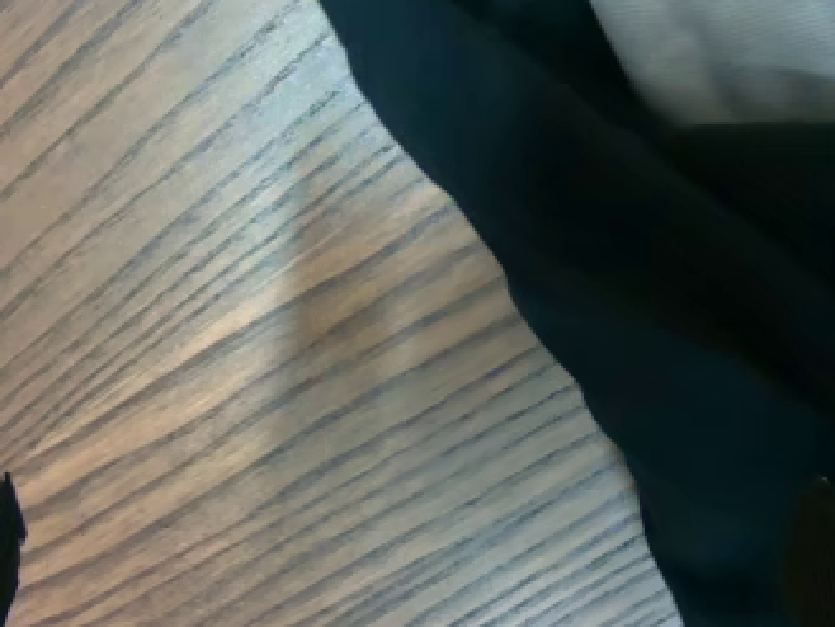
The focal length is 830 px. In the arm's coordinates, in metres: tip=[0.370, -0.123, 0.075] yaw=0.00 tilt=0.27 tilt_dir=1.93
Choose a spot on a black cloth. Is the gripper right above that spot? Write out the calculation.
Black cloth: at (757, 354)
Where the gripper would land: (438, 308)
Error right in the picture ≈ 0.050 m
Error up in the picture ≈ 0.010 m, ignoring height (the point only appears below the landing spot because of the viewpoint)
Picture right, in the arm's axes = (cos(yaw), sin(yaw)) = (cos(0.00), sin(0.00)) = (1.000, 0.000)
Picture up, in the arm's axes = (-sin(yaw), cos(yaw)) = (0.000, 1.000)
Move = error right * picture right + error up * picture up = 0.050 * (1.000, 0.000) + 0.010 * (0.000, 1.000) = (0.050, 0.010) m
Target = tip + move = (0.370, -0.123) + (0.050, 0.010) = (0.420, -0.113) m
Distance to move = sqrt(0.050^2 + 0.010^2) = 0.051 m
Lined up (within 0.02 m)? 0.051 >= 0.02, so no
